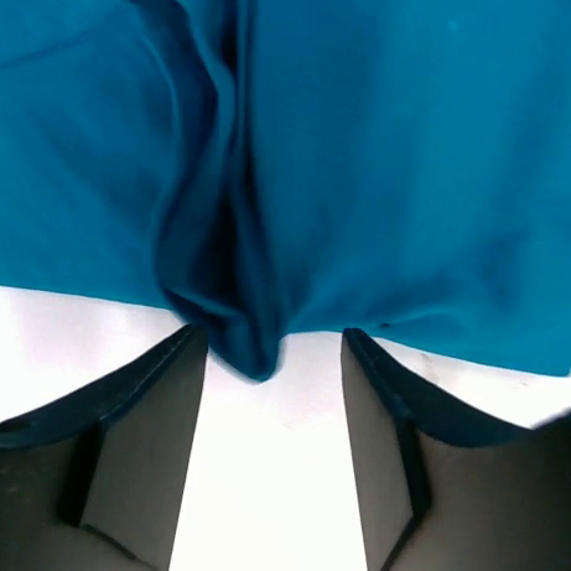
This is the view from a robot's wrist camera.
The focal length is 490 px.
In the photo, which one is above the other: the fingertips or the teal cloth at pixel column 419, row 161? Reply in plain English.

The teal cloth at pixel column 419, row 161 appears above the fingertips in the photo.

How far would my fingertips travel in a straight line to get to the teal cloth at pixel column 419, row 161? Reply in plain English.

It measures 7.6 cm.

